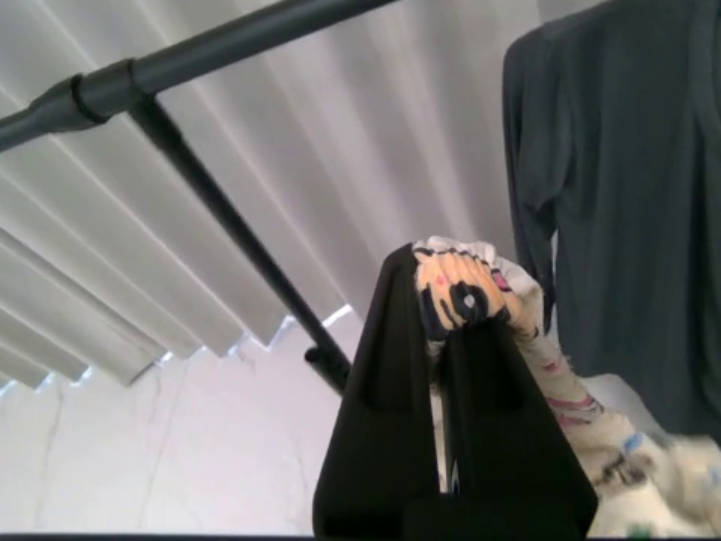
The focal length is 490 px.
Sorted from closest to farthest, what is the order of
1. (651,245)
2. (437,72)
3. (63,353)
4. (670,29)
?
(670,29), (651,245), (437,72), (63,353)

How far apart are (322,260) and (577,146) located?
96.5 centimetres

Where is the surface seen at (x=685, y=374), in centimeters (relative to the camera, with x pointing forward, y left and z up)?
(62.2, -43.5, -13.9)

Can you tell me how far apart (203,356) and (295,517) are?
2.219 ft

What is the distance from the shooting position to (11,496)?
1663 mm

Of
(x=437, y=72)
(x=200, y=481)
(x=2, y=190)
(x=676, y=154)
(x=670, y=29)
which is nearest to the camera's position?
(x=670, y=29)

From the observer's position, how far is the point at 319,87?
3.338 feet

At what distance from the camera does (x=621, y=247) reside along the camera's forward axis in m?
0.553

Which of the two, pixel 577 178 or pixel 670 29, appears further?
pixel 577 178

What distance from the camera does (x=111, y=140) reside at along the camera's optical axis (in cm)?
110.1

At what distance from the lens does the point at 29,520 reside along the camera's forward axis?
157.7 centimetres

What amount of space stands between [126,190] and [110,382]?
0.936 m

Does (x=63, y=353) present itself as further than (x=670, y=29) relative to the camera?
Yes

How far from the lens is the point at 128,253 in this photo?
4.410 ft

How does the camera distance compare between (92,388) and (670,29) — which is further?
(92,388)

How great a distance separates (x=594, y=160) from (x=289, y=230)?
0.937 m

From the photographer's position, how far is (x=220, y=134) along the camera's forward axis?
1.100 meters

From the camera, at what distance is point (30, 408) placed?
1.879 m

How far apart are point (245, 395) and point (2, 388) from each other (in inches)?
45.95

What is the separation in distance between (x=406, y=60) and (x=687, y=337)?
2.321ft

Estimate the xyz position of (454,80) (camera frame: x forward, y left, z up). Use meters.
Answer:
(0.992, -0.195, 0.391)

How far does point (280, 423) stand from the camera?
1.453m

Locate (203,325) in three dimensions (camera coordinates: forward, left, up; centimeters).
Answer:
(160.0, 50.5, -17.9)
